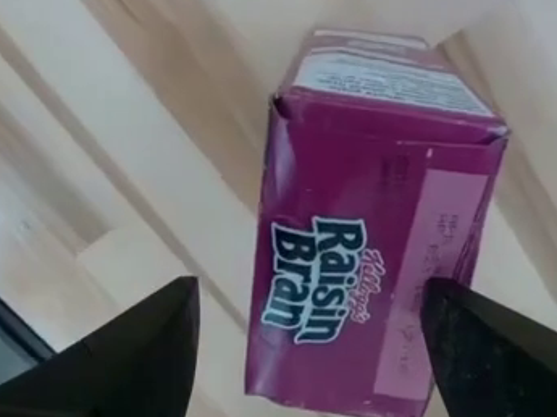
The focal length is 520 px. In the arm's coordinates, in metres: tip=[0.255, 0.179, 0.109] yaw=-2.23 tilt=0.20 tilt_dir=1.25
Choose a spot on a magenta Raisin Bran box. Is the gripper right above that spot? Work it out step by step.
Magenta Raisin Bran box: pixel (365, 241)
Where the gripper would land: (316, 299)
Offset right in the image ≈ 0.010 m
Offset up in the image ≈ 0.014 m
Image right, in the arm's axes = (cos(yaw), sin(yaw)) = (cos(-2.23), sin(-2.23)) = (-0.612, -0.790)
Image up, in the arm's axes = (-sin(yaw), cos(yaw)) = (0.790, -0.612)
Move = offset right × image right + offset up × image up = 0.010 × (-0.612, -0.790) + 0.014 × (0.790, -0.612) = (0.005, -0.016) m
New position = tip + move = (0.255, 0.179) + (0.005, -0.016) = (0.260, 0.163) m
Length of the move = √(0.005² + (-0.016)²) = 0.017 m
Lined up (within 0.02 m)? 0.017 < 0.02, so yes
